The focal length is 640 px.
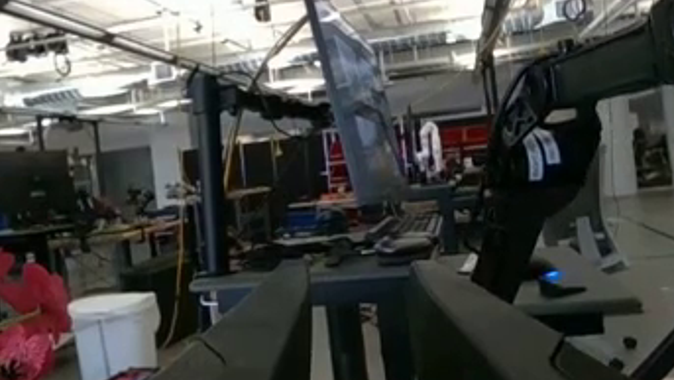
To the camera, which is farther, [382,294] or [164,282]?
[164,282]

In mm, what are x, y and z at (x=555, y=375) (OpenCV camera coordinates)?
(23, 19, 68)

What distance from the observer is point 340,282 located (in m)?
1.121

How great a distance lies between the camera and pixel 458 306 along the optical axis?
3.43 inches

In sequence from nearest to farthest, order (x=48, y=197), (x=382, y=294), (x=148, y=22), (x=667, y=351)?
(x=667, y=351)
(x=382, y=294)
(x=48, y=197)
(x=148, y=22)

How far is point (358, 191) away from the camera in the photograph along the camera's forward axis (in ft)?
3.900

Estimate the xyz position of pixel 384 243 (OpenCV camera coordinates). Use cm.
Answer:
(9.0, 10.4, 126.1)

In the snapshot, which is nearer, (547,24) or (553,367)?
(553,367)

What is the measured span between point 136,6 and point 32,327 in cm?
518.0

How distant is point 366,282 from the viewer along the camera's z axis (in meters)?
1.117

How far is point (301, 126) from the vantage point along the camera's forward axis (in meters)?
1.515

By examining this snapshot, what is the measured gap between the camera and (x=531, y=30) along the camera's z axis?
5.524 metres

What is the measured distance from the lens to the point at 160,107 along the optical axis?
17.861 ft

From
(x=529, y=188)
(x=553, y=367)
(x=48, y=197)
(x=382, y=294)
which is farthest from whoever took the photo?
(x=48, y=197)

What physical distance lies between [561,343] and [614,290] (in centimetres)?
117.6

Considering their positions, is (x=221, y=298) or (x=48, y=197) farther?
(x=48, y=197)

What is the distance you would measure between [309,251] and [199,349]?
1.268 meters

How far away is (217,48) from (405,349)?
4.636 metres

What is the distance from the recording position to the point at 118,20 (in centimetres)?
501.6

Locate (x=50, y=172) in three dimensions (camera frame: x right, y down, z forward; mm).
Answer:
(-1919, -118, 4142)

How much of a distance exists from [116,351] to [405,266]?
2423mm

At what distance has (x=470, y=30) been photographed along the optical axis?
5.320m

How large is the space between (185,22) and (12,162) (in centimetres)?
193.8
